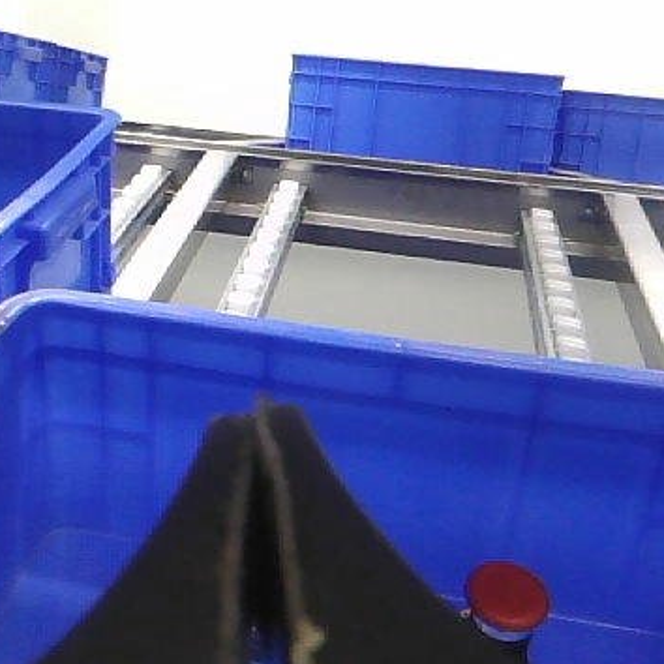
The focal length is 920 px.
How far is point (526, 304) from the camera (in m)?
1.003
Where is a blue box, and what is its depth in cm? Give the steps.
Position in the image: (458, 117)
Edges: (289, 102), (556, 125)
Size in the image = √((556 − 289)² + (125 − 102)²) = 268 px
Physical size ≈ 42.4 cm
Depth = focal length × physical size ÷ size in the image = 920 × 42.4 ÷ 268 = 145.6 cm
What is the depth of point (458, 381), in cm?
47.3
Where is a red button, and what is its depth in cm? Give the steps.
Position in the image: (509, 597)
Edges: (467, 596), (546, 596)
Size in the image = 546 − 467 = 79 px
Physical size ≈ 3.7 cm
Depth = focal length × physical size ÷ size in the image = 920 × 3.7 ÷ 79 = 43.1 cm
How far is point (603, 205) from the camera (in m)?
1.094
